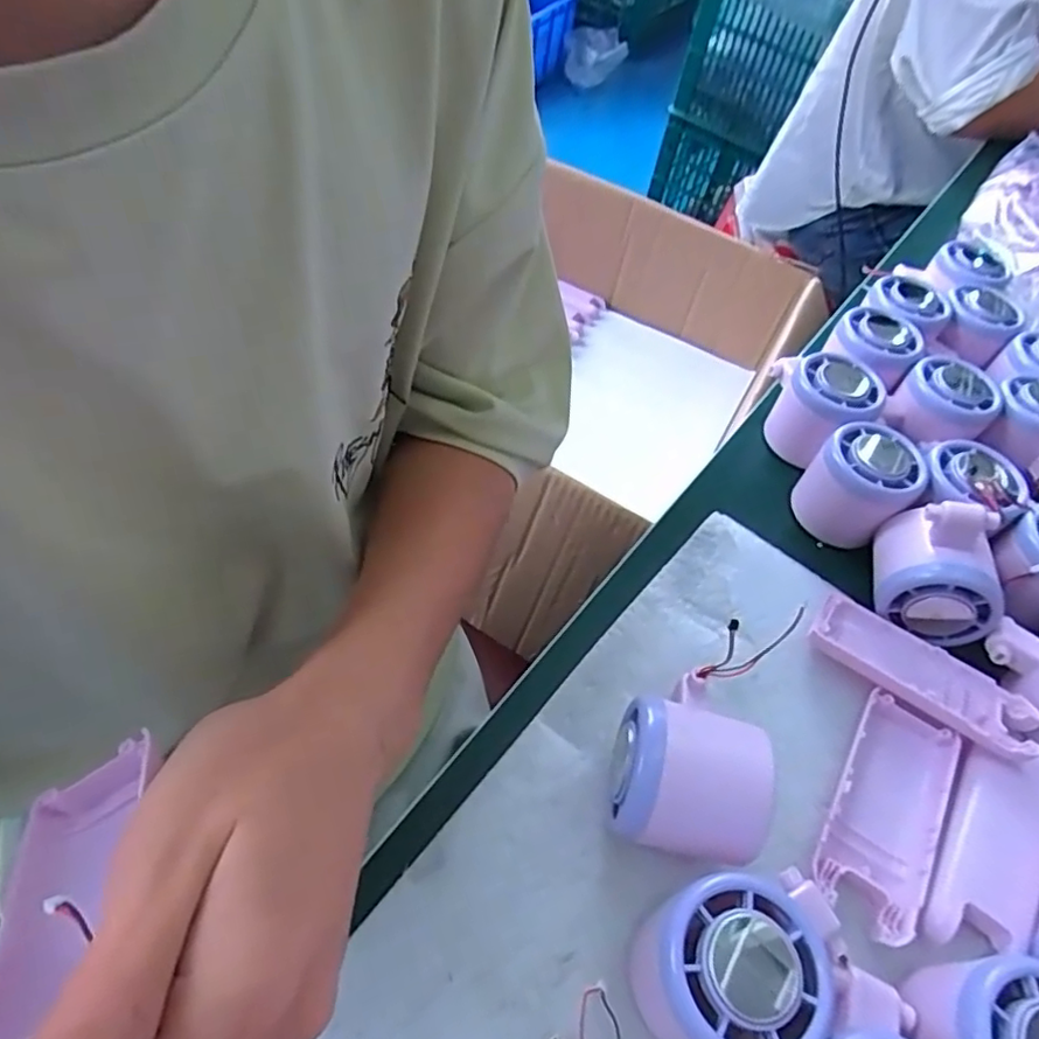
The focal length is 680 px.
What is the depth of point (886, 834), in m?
0.290
